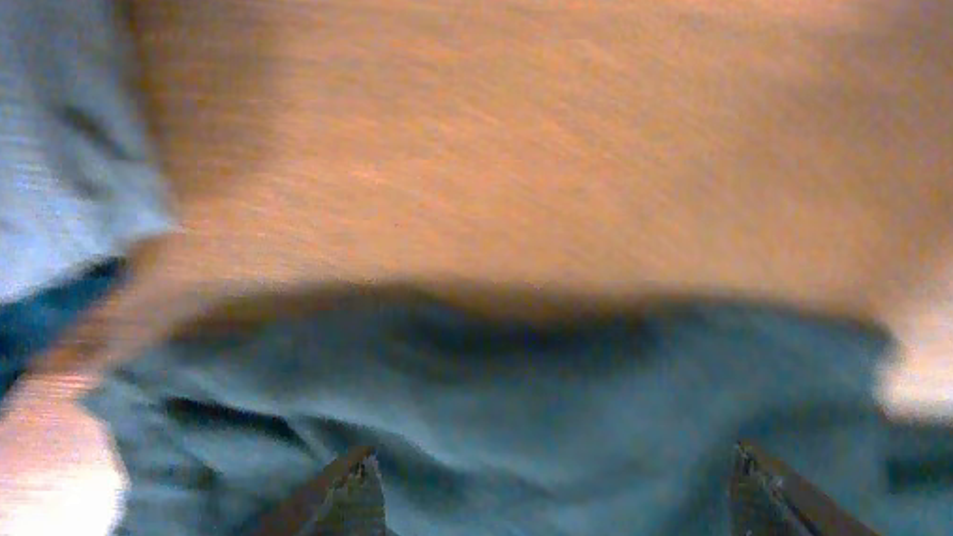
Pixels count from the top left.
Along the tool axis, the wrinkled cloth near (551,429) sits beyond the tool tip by 0.14 m.
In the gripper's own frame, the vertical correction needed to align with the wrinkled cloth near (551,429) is 0.12 m down.
